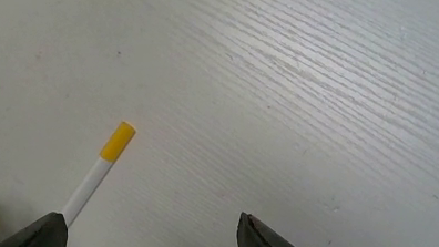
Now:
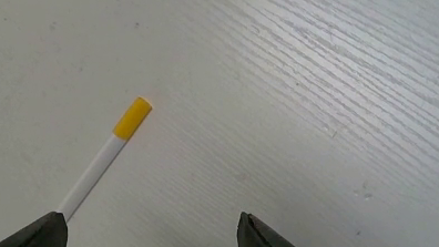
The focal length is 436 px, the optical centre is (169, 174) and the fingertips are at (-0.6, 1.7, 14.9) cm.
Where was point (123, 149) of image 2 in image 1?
[110, 170]
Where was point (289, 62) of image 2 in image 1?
[261, 87]
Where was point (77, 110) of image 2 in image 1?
[64, 134]
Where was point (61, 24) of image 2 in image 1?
[46, 54]
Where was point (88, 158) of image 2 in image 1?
[77, 180]
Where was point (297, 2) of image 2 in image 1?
[266, 32]
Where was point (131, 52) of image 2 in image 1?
[114, 79]
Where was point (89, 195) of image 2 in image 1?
[80, 213]
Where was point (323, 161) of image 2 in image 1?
[295, 177]
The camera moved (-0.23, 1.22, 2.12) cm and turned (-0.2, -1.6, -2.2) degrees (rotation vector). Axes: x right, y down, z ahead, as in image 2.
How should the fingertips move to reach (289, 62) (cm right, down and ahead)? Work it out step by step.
Match in image 1: (261, 87)
Lens distortion: small
Corrected for the turn = (261, 87) rotated by (0.2, 1.6, 2.2) degrees = (277, 89)
Shift in y = 89 − 62 = 27 px
Pixels from centre = 89 − 174 = -85 px
Depth = (focal length × move down − pixels from centre × move ahead) ÷ shift = (436 × 1.22 − (-85) × 2.12) ÷ 27 = (531.92 − (-180.2)) ÷ 27 = 712.12 ÷ 27 = 26.4 cm
Right of the camera = (x − centre x) × depth ÷ focal length = (289 − 169) × 26.4 ÷ 436 = 7.3 cm
Down from the camera = (y − centre y) × depth ÷ focal length = (62 − 174) × 26.4 ÷ 436 = -6.8 cm
From the fingertips = (right, down, depth) − fingertips = (7.3, -6.8, 26.4) − (-0.6, 1.7, 14.9) = (7.9, -8.5, 11.5) cm
If I closed now, would that point be between the fingertips? no
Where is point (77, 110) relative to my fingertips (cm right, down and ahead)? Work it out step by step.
Match in image 1: (64, 134)
Lens distortion: small
Corrected for the turn = (64, 134) rotated by (0.2, 1.6, 2.2) degrees = (78, 129)
Shift in y = 129 − 110 = 19 px
Pixels from centre = 129 − 174 = -45 px
Depth = (focal length × move down − pixels from centre × move ahead) ÷ shift = (436 × 1.22 − (-45) × 2.12) ÷ 19 = (531.92 − (-95.4)) ÷ 19 = 627.32 ÷ 19 = 33.0 cm
Right of the camera = (x − centre x) × depth ÷ focal length = (77 − 169) × 33.0 ÷ 436 = -7.0 cm
Down from the camera = (y − centre y) × depth ÷ focal length = (110 − 174) × 33.0 ÷ 436 = -4.8 cm
From the fingertips = (right, down, depth) − fingertips = (-7.0, -4.8, 33.0) − (-0.6, 1.7, 14.9) = (-6.4, -6.5, 18.1) cm
If I closed now, would that point be between the fingertips? no
